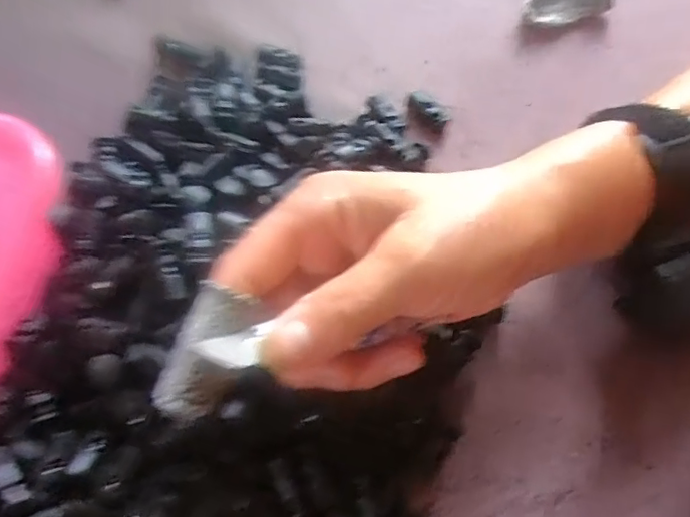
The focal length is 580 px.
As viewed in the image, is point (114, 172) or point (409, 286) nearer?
point (409, 286)

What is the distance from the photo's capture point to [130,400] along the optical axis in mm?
238

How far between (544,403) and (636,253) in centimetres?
7.7

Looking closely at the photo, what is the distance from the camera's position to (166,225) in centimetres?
25.5

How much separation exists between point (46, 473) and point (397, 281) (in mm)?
158

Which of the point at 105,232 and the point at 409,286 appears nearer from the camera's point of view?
the point at 409,286

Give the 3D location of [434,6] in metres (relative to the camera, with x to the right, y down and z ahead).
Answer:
(0.056, -0.159, 0.363)

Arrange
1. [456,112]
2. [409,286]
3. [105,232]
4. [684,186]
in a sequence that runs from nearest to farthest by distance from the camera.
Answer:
[409,286] → [684,186] → [105,232] → [456,112]

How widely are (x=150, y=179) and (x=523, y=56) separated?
0.750ft

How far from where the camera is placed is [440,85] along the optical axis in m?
0.337

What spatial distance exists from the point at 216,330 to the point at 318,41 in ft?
0.713

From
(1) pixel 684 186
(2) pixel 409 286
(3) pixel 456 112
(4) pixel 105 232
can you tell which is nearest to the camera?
(2) pixel 409 286

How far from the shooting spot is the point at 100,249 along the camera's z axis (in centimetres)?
26.0

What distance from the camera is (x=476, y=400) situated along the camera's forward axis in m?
0.264

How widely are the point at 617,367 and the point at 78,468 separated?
23.5cm

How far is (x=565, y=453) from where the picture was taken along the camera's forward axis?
0.811ft

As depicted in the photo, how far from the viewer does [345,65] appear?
0.342 meters

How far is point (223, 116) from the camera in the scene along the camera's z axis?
29.9 centimetres

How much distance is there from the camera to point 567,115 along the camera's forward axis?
1.090 ft

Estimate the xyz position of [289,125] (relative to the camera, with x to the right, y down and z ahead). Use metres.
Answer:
(-0.029, -0.069, 0.300)

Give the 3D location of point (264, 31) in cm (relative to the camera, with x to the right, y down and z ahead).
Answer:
(-4.9, -13.7, 34.8)
